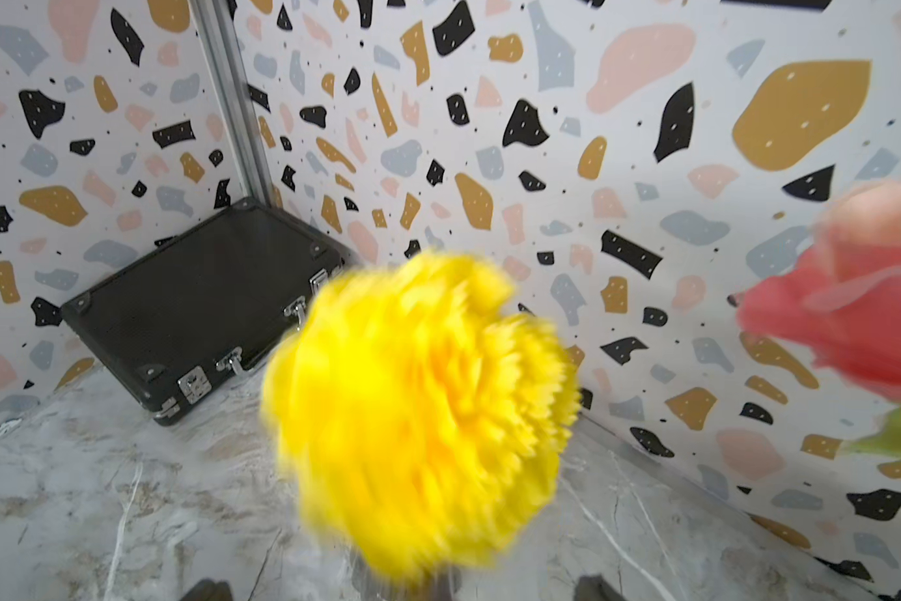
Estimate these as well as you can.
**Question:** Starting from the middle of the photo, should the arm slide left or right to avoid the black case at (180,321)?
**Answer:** right

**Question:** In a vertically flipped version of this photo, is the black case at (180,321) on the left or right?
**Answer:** left

